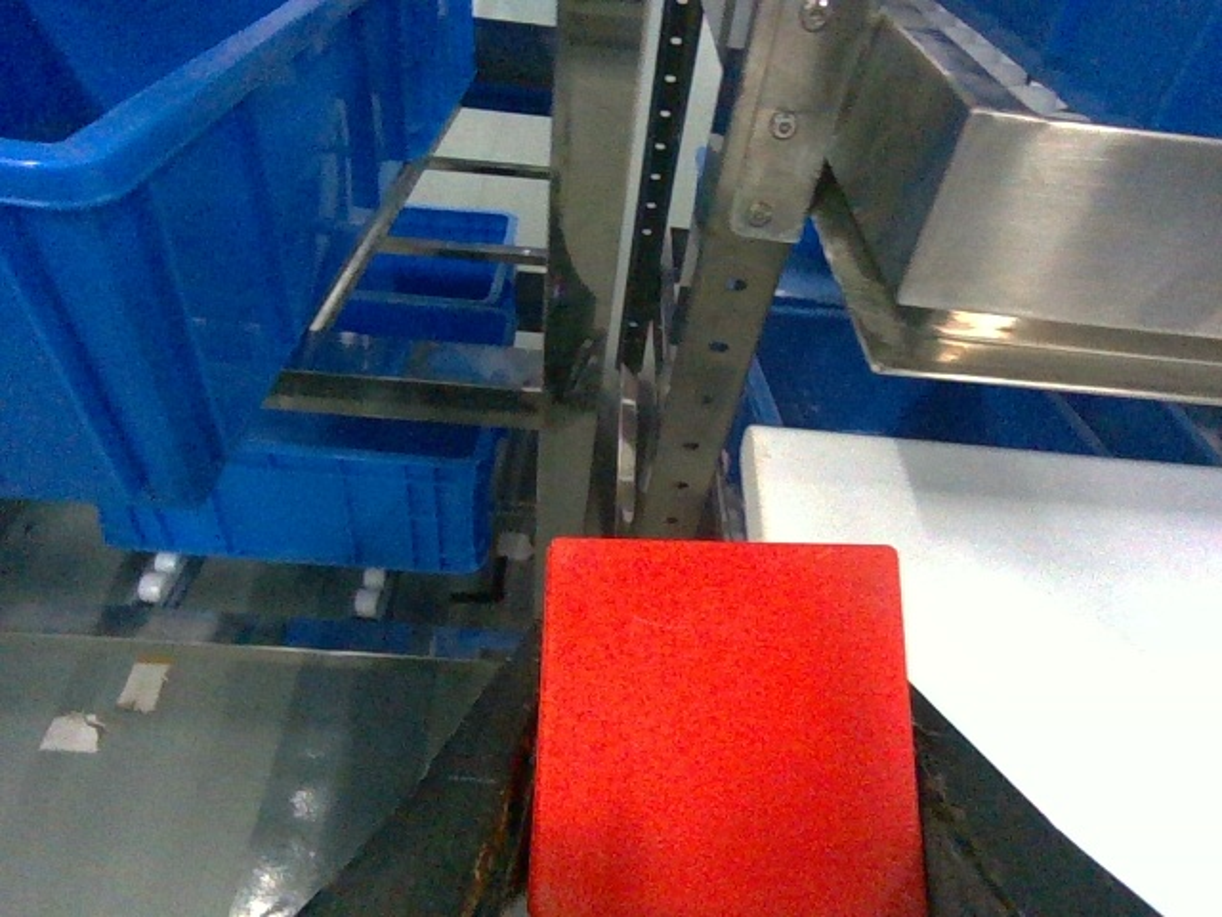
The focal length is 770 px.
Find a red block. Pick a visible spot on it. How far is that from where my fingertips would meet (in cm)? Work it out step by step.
Where the fingertips would meet: at (694, 649), depth ≈ 10.1 cm
Red block: at (728, 768), depth ≈ 7.1 cm
Forward = object depth - fingertip depth = 7.1 - 10.1 = -3.0 cm
Right of the fingertips ≈ 0.1 cm
Down from the fingertips ≈ 0.5 cm
Straight-line distance = √(forward² + right² + down²) = √((-3.0)² + 0.1² + 0.5²) = 3.0 cm
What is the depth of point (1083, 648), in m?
0.35
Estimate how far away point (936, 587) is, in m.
0.36
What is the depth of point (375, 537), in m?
0.83
